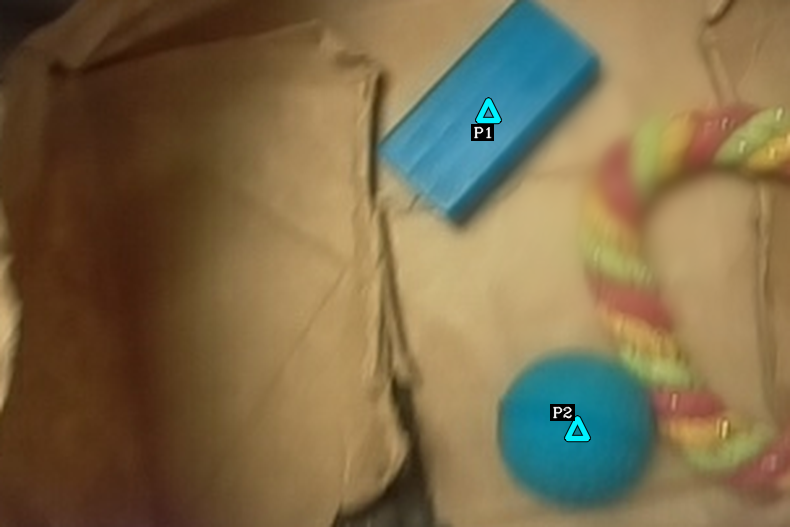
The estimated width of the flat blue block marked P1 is 1.2 inches.
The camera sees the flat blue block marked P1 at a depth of 9.4 inches.
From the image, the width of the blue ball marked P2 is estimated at 1.6 inches.
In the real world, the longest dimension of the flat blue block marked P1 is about 2.4 inches.
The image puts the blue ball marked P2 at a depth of 8.4 inches.
